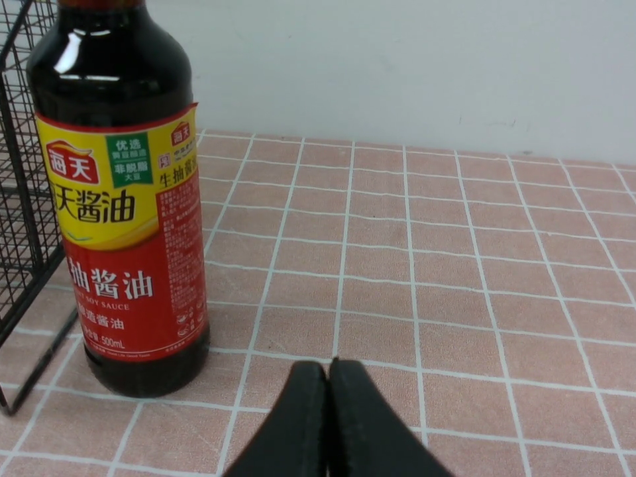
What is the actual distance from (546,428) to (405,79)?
0.352m

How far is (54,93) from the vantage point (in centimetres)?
24.2

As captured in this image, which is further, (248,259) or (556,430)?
(248,259)

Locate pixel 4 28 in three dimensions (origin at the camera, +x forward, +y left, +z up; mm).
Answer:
(566, 295, 198)

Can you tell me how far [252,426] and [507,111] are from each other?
0.405m

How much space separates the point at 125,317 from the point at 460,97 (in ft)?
1.309

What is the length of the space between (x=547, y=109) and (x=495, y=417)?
349 millimetres

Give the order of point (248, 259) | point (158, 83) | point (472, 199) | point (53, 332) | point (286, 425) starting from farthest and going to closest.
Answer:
point (472, 199) → point (248, 259) → point (53, 332) → point (158, 83) → point (286, 425)

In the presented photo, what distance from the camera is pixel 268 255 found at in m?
0.443

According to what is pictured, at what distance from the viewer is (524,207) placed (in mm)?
523

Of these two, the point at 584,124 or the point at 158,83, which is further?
the point at 584,124

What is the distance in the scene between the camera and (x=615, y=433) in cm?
32.6

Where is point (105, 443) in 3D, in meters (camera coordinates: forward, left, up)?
(0.301, 0.107, -0.103)

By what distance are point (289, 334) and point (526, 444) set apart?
0.147 metres

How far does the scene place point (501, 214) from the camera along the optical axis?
0.510m

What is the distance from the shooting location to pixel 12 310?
12.18 inches

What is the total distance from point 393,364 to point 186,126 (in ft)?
0.608

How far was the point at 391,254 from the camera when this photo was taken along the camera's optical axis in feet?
1.491

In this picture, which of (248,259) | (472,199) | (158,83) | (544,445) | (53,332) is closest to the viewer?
(158,83)

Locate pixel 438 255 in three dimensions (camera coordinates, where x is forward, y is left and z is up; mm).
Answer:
(456, -92, -13)

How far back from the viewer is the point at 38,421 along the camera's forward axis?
31.0 cm

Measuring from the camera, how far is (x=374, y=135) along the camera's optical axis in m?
0.605

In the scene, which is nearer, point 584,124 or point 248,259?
point 248,259
